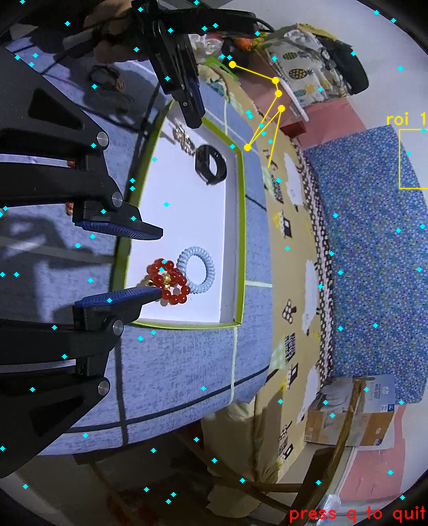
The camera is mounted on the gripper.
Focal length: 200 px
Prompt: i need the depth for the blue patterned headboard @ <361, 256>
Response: 100.5 cm

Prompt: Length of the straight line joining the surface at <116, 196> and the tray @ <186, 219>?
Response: 16.2 cm

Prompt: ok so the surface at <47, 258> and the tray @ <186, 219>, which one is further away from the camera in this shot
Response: the tray @ <186, 219>

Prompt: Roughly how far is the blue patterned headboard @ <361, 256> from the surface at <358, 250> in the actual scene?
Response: 4.7 cm

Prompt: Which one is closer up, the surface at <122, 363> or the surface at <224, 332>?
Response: the surface at <122, 363>

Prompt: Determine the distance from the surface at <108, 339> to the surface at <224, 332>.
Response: 20.6 cm

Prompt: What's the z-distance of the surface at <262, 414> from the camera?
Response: 41.7 cm

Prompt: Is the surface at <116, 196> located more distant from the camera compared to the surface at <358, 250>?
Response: no

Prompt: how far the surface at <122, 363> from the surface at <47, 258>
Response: 10.9 cm

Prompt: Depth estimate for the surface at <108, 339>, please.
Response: 7.0 cm

